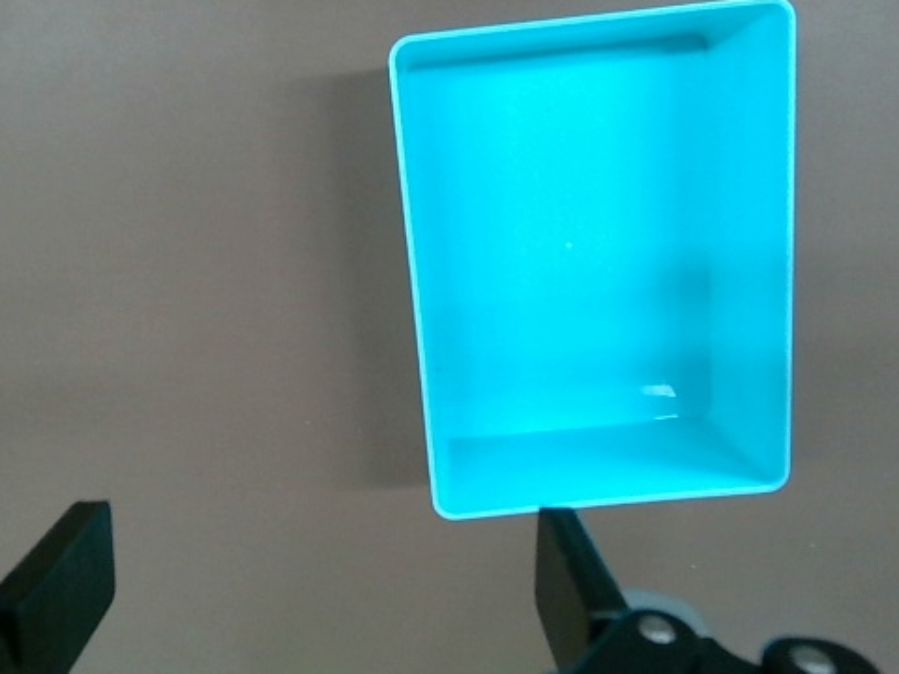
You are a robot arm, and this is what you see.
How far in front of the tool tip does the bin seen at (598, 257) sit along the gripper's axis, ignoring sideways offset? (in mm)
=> 394 millimetres
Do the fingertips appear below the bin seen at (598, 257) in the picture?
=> Yes
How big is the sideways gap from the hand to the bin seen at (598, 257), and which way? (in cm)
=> Right: 18.3 centimetres
